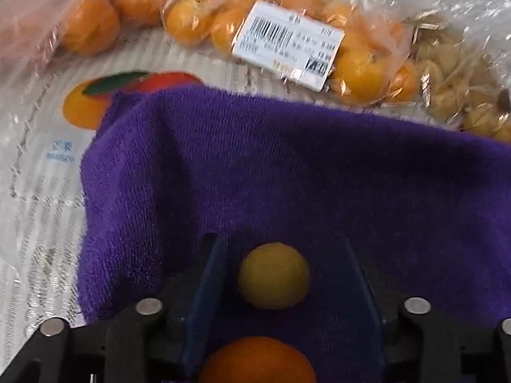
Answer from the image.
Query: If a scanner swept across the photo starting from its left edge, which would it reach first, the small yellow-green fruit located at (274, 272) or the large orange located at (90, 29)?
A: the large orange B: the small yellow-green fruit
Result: A
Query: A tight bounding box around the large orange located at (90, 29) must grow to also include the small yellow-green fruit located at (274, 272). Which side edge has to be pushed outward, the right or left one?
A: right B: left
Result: A
